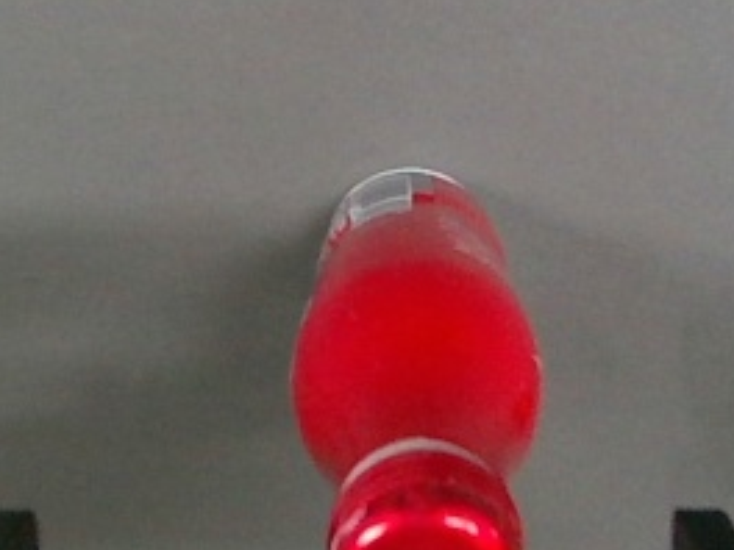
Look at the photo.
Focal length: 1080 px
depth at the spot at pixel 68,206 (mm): 323
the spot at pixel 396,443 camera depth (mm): 168
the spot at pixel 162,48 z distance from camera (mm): 310
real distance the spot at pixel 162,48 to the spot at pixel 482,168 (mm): 101
